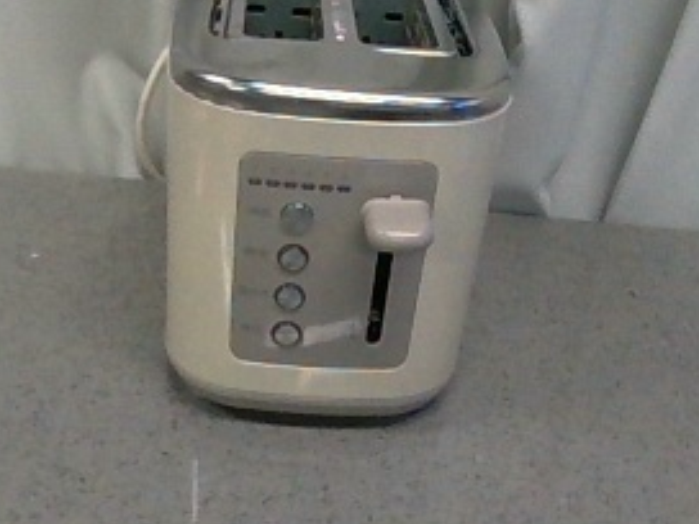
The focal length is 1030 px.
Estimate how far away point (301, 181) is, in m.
0.429
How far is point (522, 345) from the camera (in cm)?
59.4
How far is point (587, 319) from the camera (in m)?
0.623
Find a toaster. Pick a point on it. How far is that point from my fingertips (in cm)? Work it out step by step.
Where the fingertips would meet: at (365, 486), depth ≈ 10.2 cm
Toaster: at (402, 52), depth ≈ 44.2 cm
Ahead = object depth − fingertip depth = 44.2 − 10.2 = 34.0 cm
Right of the fingertips ≈ 5.0 cm
Down from the fingertips ≈ -12.5 cm
Total distance = √(ahead² + right² + down²) = √(34.0² + 5.0² + (-12.5)²) = 36.6 cm
